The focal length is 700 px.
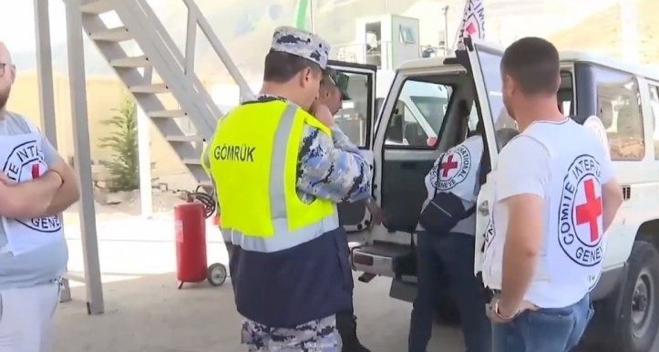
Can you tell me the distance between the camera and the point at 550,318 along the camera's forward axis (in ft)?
7.01

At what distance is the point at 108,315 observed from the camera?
5.75m

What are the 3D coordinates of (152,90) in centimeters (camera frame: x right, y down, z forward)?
(-160, -77, 625)

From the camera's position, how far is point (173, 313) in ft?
19.0

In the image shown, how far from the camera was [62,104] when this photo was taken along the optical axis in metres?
15.8

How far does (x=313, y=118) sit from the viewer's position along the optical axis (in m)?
2.23

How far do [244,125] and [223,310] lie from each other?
3.91 m

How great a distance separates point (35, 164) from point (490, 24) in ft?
192

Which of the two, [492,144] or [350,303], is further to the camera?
[492,144]

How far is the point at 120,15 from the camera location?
19.0ft

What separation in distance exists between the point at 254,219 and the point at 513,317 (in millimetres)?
858

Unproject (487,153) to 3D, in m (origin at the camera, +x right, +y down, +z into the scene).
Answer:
(0.84, -0.12, 3.71)

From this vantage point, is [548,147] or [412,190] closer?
[548,147]

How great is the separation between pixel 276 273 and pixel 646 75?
10.9 ft

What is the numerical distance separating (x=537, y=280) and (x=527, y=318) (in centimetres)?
13

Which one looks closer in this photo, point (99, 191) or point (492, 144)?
point (492, 144)

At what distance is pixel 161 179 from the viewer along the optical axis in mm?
16892

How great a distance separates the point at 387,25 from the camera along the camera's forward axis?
2043 cm

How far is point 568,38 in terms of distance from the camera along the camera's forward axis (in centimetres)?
6094

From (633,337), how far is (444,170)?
1675 millimetres

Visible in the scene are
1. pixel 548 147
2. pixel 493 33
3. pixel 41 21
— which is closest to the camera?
pixel 548 147

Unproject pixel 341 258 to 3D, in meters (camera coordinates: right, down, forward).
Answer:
(0.04, 0.27, 2.27)

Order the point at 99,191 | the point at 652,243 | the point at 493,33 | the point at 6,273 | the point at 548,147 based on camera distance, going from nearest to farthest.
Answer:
the point at 548,147, the point at 6,273, the point at 652,243, the point at 99,191, the point at 493,33
